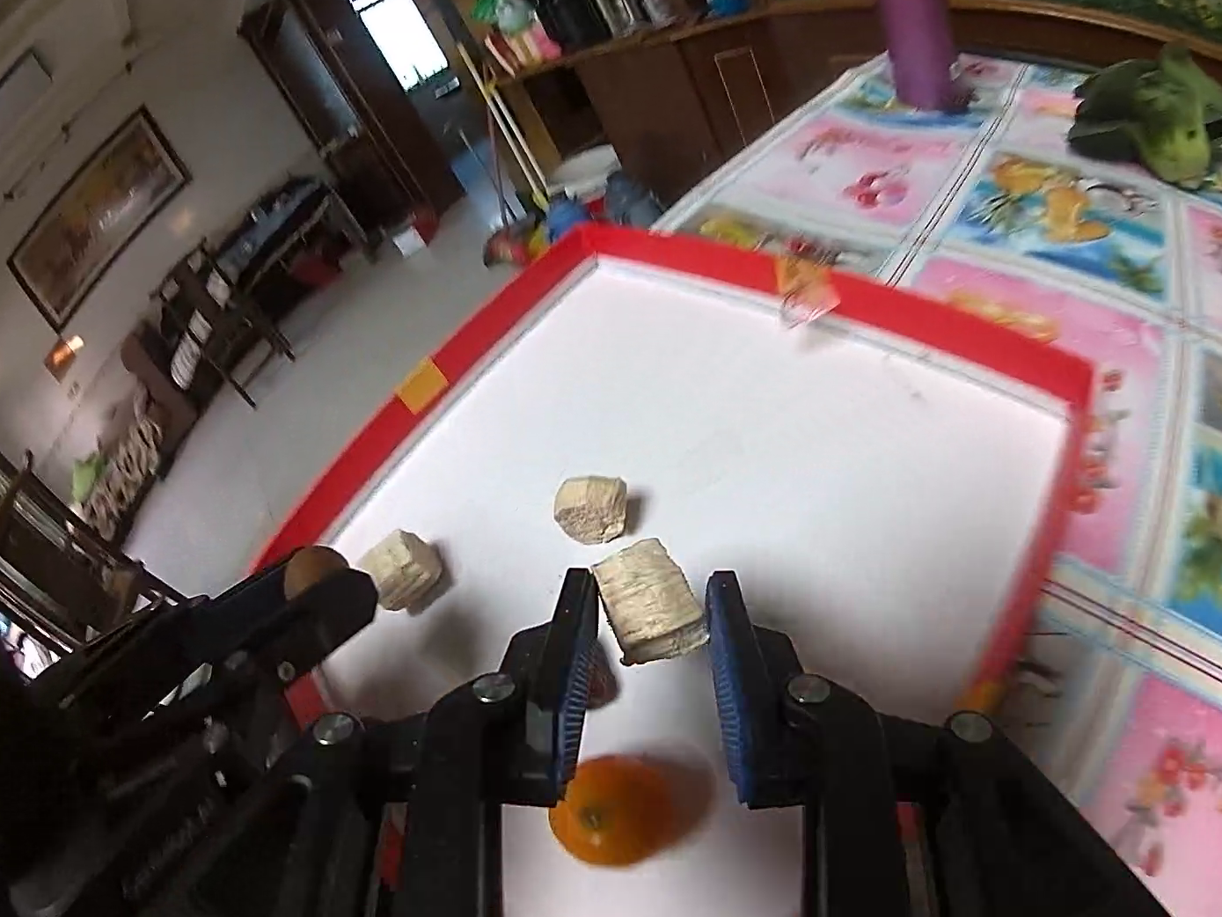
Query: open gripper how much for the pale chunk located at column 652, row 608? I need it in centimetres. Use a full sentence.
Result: The breadth of the pale chunk located at column 652, row 608 is about 1.9 cm.
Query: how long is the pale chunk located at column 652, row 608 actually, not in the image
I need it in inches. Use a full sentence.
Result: End to end, the pale chunk located at column 652, row 608 spans about 1.1 in.
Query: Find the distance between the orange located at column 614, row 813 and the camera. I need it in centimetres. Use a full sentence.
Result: Measured from the camera, the orange located at column 614, row 813 is 10.3 cm away.
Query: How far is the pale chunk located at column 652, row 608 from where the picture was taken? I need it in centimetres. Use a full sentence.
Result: From the viewpoint of this photo, the pale chunk located at column 652, row 608 is 11.1 cm away.
